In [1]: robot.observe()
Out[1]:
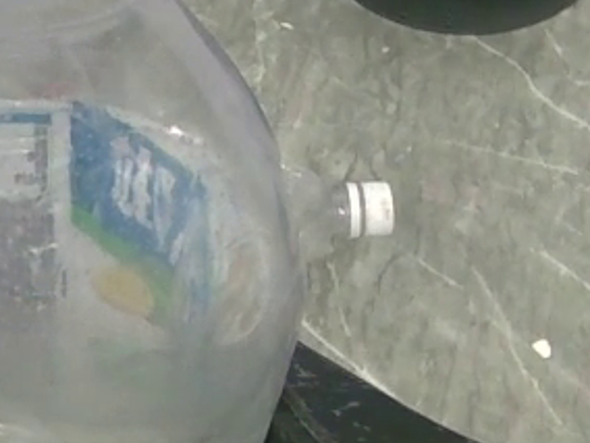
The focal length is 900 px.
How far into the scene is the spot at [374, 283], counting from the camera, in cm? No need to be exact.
55cm
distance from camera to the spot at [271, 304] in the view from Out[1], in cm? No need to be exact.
9cm
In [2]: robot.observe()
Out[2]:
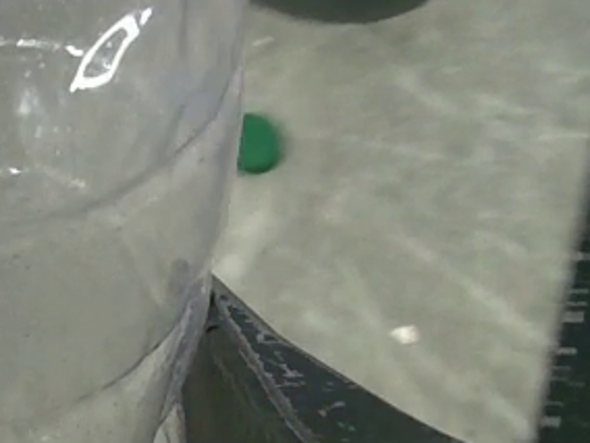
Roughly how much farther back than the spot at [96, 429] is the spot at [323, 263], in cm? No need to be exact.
46cm
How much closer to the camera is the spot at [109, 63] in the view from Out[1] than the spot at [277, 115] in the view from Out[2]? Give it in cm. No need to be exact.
51cm
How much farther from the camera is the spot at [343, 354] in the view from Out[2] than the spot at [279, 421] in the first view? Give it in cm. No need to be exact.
43cm
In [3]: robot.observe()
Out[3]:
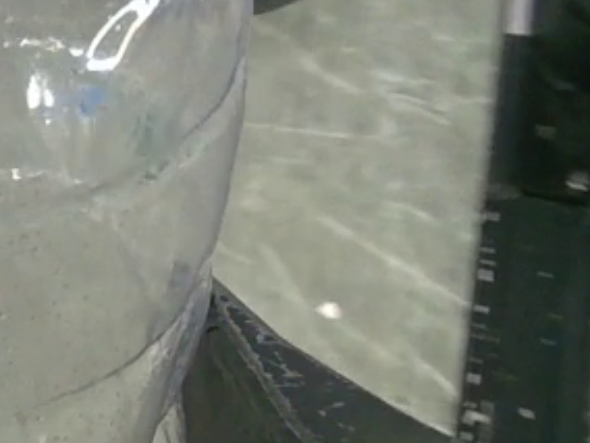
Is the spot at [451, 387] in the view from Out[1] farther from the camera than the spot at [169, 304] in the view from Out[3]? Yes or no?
yes
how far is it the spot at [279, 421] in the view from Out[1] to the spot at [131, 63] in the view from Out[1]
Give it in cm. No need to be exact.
4cm
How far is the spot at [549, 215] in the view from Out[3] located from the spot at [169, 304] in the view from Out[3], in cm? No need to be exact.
50cm
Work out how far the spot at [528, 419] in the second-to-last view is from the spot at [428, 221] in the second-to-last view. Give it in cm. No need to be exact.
12cm
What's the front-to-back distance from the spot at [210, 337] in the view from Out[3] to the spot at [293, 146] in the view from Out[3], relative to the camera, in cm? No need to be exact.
46cm
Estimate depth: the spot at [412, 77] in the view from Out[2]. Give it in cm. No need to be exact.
61cm
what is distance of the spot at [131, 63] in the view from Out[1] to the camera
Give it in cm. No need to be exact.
8cm
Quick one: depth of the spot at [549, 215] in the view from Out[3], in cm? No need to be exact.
57cm
